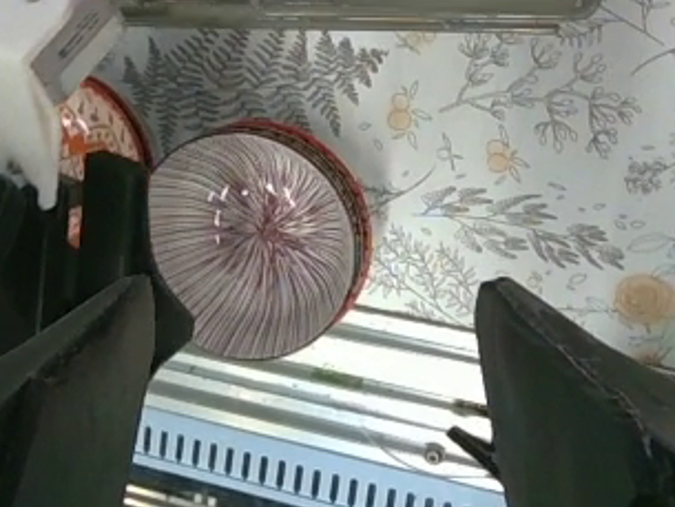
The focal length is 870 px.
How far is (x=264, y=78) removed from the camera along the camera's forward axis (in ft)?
1.610

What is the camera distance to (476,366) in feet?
1.637

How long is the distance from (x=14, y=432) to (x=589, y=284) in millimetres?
424

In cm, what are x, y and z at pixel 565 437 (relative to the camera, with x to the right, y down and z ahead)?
(2.6, 2.1, 10.1)

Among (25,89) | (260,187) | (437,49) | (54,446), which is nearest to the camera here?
(54,446)

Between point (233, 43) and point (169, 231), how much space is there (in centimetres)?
12.4

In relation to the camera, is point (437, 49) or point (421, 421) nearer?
point (437, 49)

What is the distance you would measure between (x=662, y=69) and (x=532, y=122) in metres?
0.070

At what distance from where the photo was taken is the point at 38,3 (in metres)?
0.257

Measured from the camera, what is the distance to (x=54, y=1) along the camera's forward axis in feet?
0.843

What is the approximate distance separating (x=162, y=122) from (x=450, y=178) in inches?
6.74

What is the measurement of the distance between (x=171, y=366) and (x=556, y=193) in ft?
0.822

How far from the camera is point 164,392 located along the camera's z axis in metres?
0.543

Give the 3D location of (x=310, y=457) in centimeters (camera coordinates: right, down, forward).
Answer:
(-1.5, 12.0, 53.0)

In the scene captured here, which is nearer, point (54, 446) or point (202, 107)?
point (54, 446)

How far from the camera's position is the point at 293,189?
0.418 m

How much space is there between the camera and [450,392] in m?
0.503

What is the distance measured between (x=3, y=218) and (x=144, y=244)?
0.169ft

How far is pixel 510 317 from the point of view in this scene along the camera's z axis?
0.419 feet

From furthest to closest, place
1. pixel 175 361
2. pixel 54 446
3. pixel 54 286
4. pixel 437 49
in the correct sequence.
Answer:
pixel 175 361, pixel 437 49, pixel 54 286, pixel 54 446

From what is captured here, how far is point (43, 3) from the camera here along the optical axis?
257mm

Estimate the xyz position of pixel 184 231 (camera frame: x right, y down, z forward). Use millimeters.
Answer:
(-76, -11, 438)
